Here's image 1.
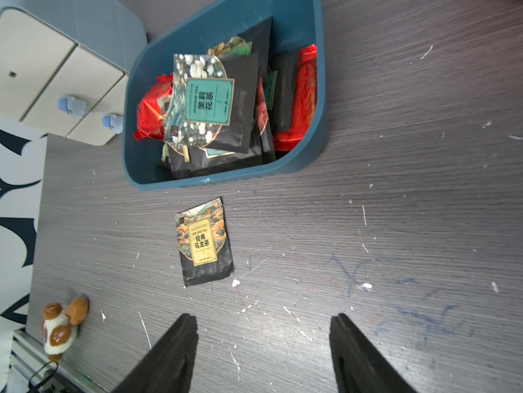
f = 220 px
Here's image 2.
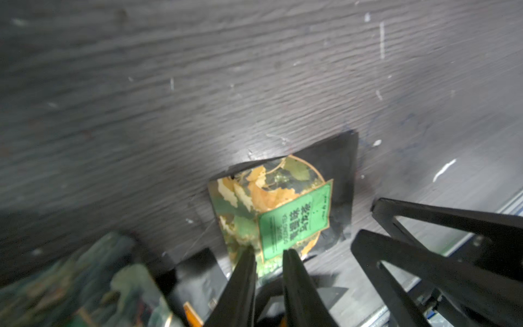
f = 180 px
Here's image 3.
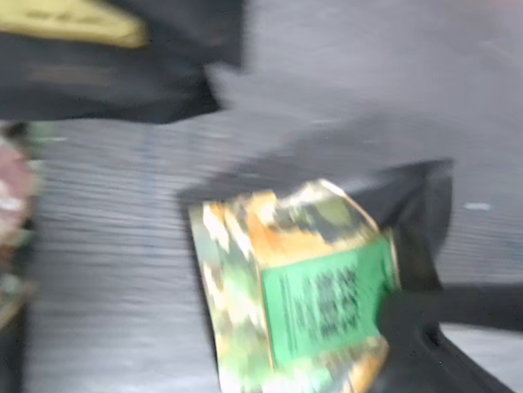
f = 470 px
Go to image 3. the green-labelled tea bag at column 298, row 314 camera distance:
15.6 centimeters
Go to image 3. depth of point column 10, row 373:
11.9 centimeters
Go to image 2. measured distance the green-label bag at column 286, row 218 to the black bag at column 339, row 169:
4.3 centimeters
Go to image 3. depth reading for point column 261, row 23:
17.4 centimeters
